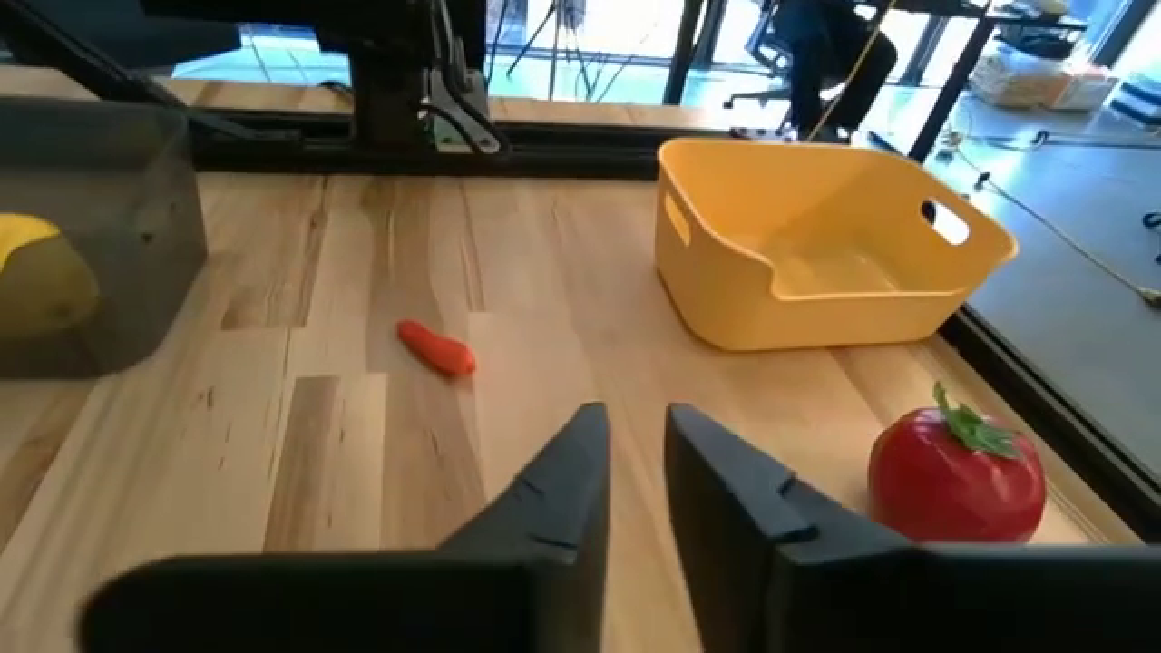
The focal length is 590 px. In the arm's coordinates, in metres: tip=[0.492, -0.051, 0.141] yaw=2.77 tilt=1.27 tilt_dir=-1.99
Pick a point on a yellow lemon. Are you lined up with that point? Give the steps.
Yellow lemon: pixel (49, 292)
Where the gripper would land if lowered straight down: below the image
Error right in the image ~ -0.226 m
Error up in the image ~ 0.126 m
Image right, in the arm's axes = (cos(yaw), sin(yaw)) = (cos(2.77), sin(2.77)) = (-0.932, 0.363)
Image up, in the arm's axes = (-sin(yaw), cos(yaw)) = (-0.363, -0.932)
Move = error right * image right + error up * image up = -0.226 * (-0.932, 0.363) + 0.126 * (-0.363, -0.932) = (0.165, -0.199) m
Target = tip + move = (0.492, -0.051) + (0.165, -0.199) = (0.657, -0.250) m
Distance to move = sqrt(0.165**2 + (-0.199)**2) = 0.259 m
Lined up (within 0.02 m)? 0.259 >= 0.02, so no
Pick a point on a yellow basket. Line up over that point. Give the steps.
Yellow basket: pixel (808, 262)
Where the gripper would land if lowered straight down: below the image
Error right in the image ~ 0.174 m
Error up in the image ~ 0.308 m
Image right, in the arm's axes = (cos(yaw), sin(yaw)) = (cos(2.77), sin(2.77)) = (-0.932, 0.363)
Image up, in the arm's axes = (-sin(yaw), cos(yaw)) = (-0.363, -0.932)
Move = error right * image right + error up * image up = 0.174 * (-0.932, 0.363) + 0.308 * (-0.363, -0.932) = (-0.274, -0.224) m
Target = tip + move = (0.492, -0.051) + (-0.274, -0.224) = (0.218, -0.275) m
Distance to move = sqrt((-0.274)**2 + (-0.224)**2) = 0.354 m
Lined up before moving (within 0.02 m)? 0.354 >= 0.02, so no
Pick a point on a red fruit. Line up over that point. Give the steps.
Red fruit: pixel (956, 472)
Where the gripper would land if lowered straight down: below the image
Error right in the image ~ 0.150 m
Error up in the image ~ 0.075 m
Image right, in the arm's axes = (cos(yaw), sin(yaw)) = (cos(2.77), sin(2.77)) = (-0.932, 0.363)
Image up, in the arm's axes = (-sin(yaw), cos(yaw)) = (-0.363, -0.932)
Move = error right * image right + error up * image up = 0.150 * (-0.932, 0.363) + 0.075 * (-0.363, -0.932) = (-0.167, -0.015) m
Target = tip + move = (0.492, -0.051) + (-0.167, -0.015) = (0.325, -0.066) m
Distance to move = sqrt((-0.167)**2 + (-0.015)**2) = 0.168 m
Lined up before moving (within 0.02 m)? 0.168 >= 0.02, so no
